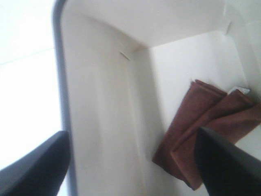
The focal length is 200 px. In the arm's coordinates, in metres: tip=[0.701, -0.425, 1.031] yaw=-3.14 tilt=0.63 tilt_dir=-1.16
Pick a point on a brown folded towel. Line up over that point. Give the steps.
Brown folded towel: at (185, 151)
Going straight down, the gripper lands at: (167, 137)
Gap right in the image ≈ 0.030 m
Gap up in the image ≈ -0.023 m
Image right, in the arm's axes = (cos(yaw), sin(yaw)) = (cos(-3.14), sin(-3.14)) = (-1.000, -0.002)
Image up, in the arm's axes = (-sin(yaw), cos(yaw)) = (0.002, -1.000)
Move = gap right × image right + gap up × image up = 0.030 × (-1.000, -0.002) + (-0.023) × (0.002, -1.000) = (-0.030, 0.023) m
New position = tip + move = (0.701, -0.425) + (-0.030, 0.023) = (0.671, -0.402) m
Distance to move = √((-0.030)² + 0.023²) = 0.038 m
Already lined up (within 0.02 m)? 0.038 ≥ 0.02, so no
